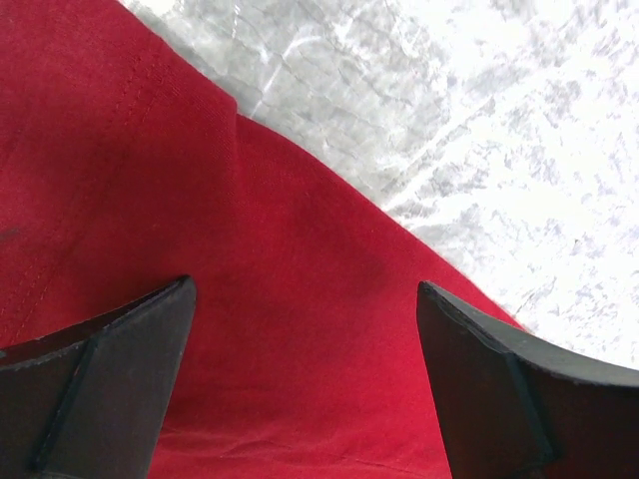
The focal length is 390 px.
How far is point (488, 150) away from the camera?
0.190 m

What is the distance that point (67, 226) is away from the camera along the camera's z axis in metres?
0.128

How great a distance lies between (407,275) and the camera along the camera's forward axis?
7.39 inches

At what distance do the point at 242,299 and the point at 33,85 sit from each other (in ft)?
0.323

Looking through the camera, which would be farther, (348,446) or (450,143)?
(348,446)

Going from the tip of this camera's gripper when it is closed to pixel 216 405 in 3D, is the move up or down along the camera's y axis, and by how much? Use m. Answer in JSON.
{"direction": "down", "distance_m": 0.055}

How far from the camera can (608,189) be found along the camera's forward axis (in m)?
0.247

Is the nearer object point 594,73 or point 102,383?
point 102,383

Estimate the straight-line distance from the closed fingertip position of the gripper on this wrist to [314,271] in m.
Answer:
0.019

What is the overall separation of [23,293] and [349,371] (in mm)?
144

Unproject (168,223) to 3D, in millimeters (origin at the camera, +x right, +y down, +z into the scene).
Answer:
(-53, -7, 139)

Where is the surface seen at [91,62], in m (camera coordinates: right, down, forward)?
(-0.066, -0.052, 0.112)

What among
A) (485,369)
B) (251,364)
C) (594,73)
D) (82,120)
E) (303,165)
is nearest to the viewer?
(485,369)

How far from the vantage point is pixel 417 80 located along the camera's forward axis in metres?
0.158

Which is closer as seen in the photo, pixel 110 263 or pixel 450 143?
pixel 110 263

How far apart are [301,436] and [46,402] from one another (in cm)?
15.3

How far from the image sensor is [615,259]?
0.290 m

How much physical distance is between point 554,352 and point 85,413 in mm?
100

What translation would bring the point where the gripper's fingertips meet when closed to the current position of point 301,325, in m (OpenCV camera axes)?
(-0.002, 0.020, 0.027)

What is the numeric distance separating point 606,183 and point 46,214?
29.6 centimetres

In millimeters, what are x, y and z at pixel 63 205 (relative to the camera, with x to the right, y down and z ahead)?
(-82, -12, 125)

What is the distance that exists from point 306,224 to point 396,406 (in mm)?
130

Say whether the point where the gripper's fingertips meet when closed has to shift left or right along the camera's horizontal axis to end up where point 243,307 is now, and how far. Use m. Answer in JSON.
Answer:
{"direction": "left", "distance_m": 0.025}

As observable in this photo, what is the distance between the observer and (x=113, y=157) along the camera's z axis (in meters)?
0.125

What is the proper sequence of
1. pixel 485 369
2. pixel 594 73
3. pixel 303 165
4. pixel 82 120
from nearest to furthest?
pixel 485 369
pixel 82 120
pixel 303 165
pixel 594 73

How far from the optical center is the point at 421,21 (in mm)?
148

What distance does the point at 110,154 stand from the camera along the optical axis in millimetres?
124
